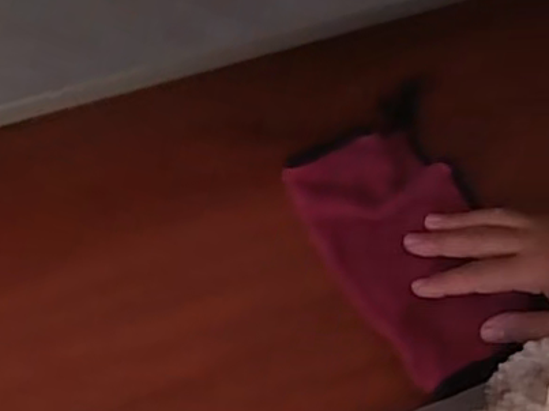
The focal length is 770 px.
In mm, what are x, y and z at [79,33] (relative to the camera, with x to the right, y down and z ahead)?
(-111, -99, 448)

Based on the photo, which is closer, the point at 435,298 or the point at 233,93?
the point at 435,298

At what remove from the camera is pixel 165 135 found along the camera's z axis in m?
0.533

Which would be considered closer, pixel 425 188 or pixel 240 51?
pixel 240 51

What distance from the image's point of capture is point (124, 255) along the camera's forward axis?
520mm

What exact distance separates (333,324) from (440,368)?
0.074 m

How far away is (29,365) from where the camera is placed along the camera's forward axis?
49.0cm

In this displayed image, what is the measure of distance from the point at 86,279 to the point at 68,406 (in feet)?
0.264

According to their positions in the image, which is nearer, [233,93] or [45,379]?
[45,379]

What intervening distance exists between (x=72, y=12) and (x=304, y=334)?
0.242 metres

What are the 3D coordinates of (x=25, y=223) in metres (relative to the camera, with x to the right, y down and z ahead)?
(-0.164, 0.012, 0.521)

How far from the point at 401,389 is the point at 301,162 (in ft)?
0.536

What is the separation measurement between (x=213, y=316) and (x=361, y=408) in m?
0.112

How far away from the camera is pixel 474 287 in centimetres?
47.2

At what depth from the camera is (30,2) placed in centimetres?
45.5

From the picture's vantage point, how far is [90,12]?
0.453 meters

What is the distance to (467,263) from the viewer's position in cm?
48.1

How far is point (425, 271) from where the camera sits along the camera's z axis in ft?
1.647

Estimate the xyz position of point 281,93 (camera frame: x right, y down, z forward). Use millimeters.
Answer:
(5, -80, 547)

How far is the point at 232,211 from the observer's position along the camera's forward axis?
20.76 inches

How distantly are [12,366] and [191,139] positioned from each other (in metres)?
0.184
